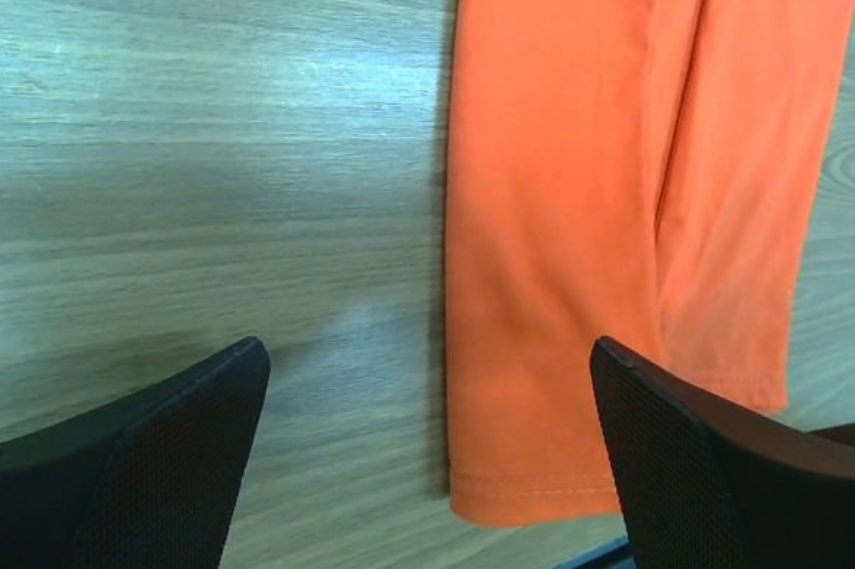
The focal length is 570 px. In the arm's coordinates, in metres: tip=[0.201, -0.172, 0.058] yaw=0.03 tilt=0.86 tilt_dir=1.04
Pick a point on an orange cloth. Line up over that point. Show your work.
Orange cloth: at (647, 67)
Where the gripper would land: (356, 314)
Gap right in the picture ≈ 0.124 m
Gap up in the picture ≈ 0.087 m
Picture right, in the arm's axes = (cos(yaw), sin(yaw)) = (cos(0.03), sin(0.03)) = (1.000, 0.030)
Picture up, in the arm's axes = (-sin(yaw), cos(yaw)) = (-0.030, 1.000)
Move = gap right * picture right + gap up * picture up = 0.124 * (1.000, 0.030) + 0.087 * (-0.030, 1.000) = (0.121, 0.091) m
Target = tip + move = (0.201, -0.172) + (0.121, 0.091) = (0.322, -0.081) m
Length of the move = sqrt(0.121^2 + 0.091^2) = 0.151 m
Lined up to begin with (within 0.02 m)? 0.151 >= 0.02, so no
